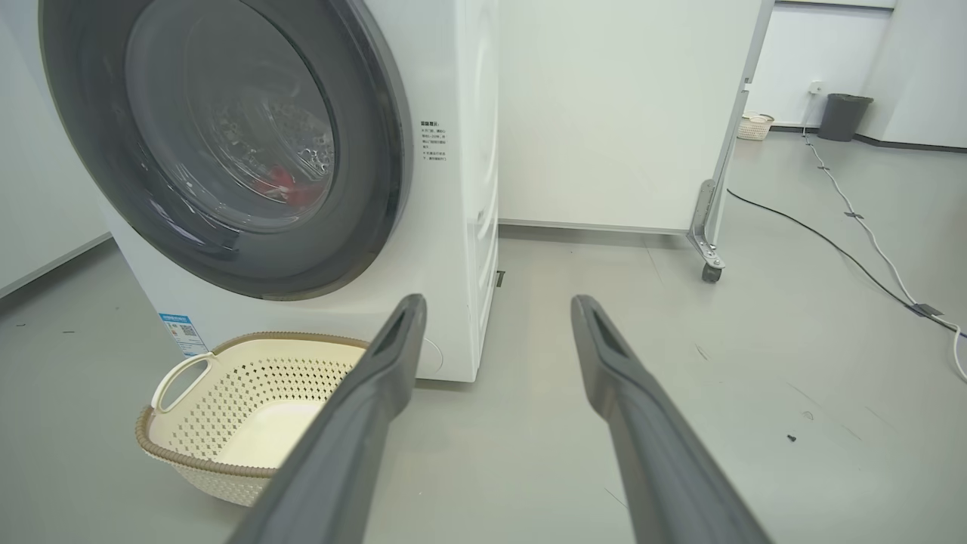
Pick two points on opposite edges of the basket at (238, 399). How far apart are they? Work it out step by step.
Real size: about 24.0 cm
Edge pixels: (182, 475), (288, 332)
Apparent size = sqrt((288 - 182)^2 + (475 - 332)^2) = 178 px
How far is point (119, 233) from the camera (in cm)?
57.2
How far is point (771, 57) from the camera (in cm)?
229.1
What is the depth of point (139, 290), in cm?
98.8
